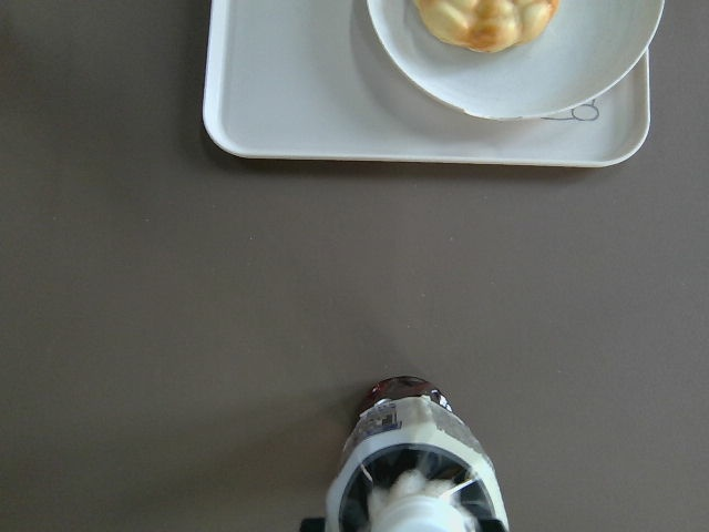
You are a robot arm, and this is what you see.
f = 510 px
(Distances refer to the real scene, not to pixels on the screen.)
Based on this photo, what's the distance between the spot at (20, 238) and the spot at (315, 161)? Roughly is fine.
22 cm
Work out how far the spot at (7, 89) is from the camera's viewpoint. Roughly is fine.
39 cm
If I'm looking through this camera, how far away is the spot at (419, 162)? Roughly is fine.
36 cm
